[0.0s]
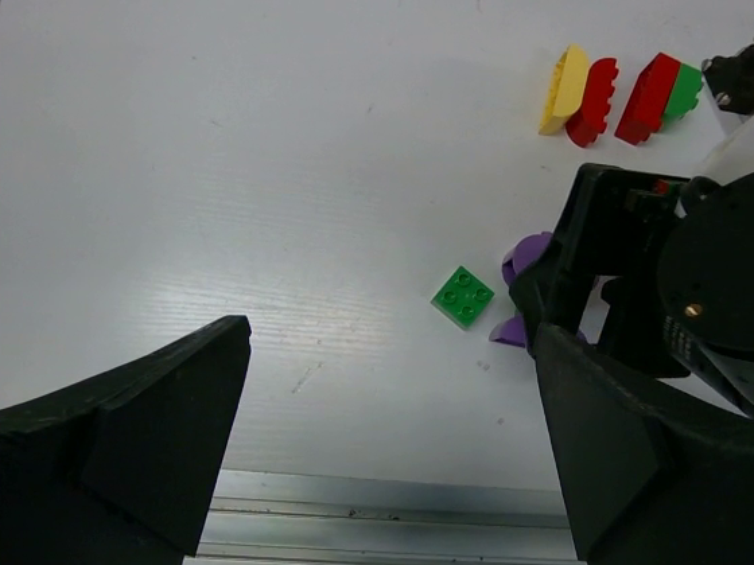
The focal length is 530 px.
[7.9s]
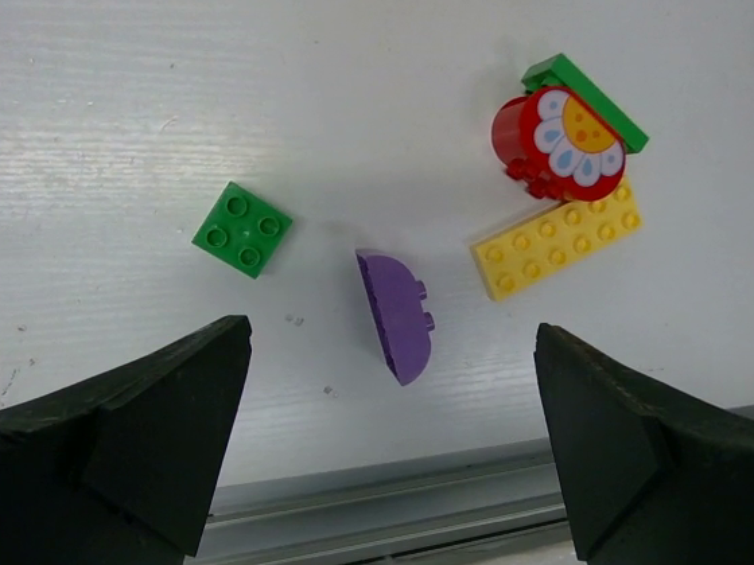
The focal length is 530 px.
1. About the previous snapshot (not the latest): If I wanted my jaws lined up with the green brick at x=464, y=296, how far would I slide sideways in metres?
right by 0.042
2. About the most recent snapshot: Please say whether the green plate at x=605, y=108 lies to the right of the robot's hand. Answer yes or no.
Yes.
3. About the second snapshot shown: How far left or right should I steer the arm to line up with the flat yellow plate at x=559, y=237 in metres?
right by 0.084
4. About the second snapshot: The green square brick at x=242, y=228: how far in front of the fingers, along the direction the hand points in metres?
0.078
